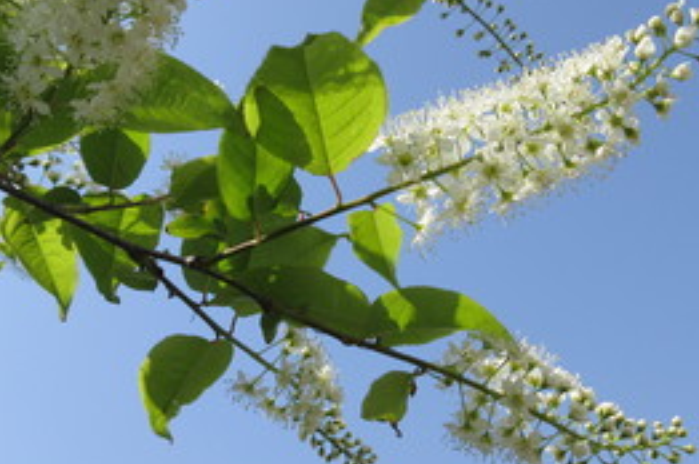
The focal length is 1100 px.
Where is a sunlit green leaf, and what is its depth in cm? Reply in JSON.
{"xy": [318, 102], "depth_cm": 40.9}
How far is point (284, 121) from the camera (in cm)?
40.5
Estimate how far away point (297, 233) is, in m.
0.42
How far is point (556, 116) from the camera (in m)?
0.45
